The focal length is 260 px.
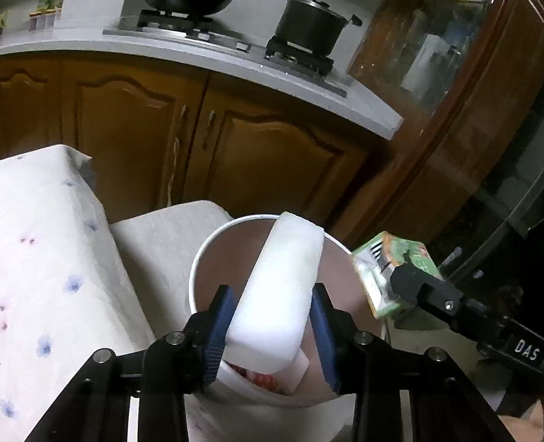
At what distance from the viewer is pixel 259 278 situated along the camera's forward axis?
108 millimetres

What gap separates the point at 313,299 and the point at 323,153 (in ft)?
1.947

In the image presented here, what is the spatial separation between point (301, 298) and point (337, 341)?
0.104 feet

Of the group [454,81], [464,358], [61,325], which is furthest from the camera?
[464,358]

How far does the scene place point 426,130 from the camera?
0.486 m

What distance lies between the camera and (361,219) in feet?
2.263

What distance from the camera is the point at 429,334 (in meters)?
1.187

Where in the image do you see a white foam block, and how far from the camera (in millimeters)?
(278,290), 105 millimeters

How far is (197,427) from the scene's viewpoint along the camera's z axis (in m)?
0.137

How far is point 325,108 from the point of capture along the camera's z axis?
1.771 feet

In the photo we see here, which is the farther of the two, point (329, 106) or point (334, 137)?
point (334, 137)

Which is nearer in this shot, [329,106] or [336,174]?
[329,106]

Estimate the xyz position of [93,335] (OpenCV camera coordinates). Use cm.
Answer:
(-13.9, 8.9, 14.8)

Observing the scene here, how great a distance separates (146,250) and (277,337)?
44.1 centimetres

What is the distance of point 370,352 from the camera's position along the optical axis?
0.219ft

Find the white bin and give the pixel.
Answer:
(199, 261)

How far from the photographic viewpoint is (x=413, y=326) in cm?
116.6

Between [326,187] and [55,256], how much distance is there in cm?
66.7

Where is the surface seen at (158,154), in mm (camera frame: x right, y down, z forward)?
(-315, -184, 642)
